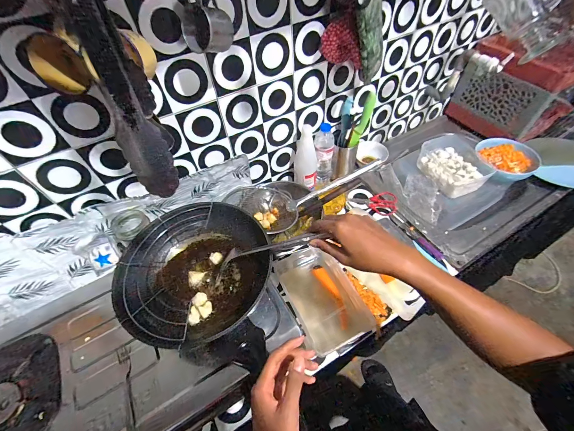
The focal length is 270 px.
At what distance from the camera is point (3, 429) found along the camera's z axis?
1.565 feet

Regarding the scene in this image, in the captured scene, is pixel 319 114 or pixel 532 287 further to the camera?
pixel 532 287

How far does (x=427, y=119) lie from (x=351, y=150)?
1.647 feet

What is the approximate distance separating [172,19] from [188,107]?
0.16 meters

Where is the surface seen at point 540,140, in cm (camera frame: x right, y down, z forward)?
(99.3, -29.2, 105.2)

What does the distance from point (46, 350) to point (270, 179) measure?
671 mm

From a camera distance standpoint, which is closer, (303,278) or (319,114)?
(303,278)

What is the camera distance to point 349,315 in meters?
0.67

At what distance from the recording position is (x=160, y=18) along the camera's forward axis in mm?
461

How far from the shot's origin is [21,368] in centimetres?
54.3

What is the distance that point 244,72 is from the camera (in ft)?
1.97

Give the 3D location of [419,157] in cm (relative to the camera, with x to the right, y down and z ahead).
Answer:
(45.8, -19.9, 92.6)

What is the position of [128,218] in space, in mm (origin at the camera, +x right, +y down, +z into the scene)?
(-405, 8, 684)

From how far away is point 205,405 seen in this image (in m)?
0.56

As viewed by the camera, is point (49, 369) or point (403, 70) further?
point (403, 70)

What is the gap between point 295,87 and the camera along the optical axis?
0.69 m

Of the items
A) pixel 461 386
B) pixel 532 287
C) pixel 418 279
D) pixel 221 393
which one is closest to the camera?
pixel 418 279

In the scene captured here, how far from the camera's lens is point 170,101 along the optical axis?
1.835ft

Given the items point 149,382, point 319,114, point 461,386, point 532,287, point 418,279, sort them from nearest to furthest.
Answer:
point 418,279, point 149,382, point 319,114, point 461,386, point 532,287

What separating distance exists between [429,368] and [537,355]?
122.7 centimetres

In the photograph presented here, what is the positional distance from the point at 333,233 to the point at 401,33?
69.9 centimetres

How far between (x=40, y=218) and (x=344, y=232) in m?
0.66

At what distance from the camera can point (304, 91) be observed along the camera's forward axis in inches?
28.29
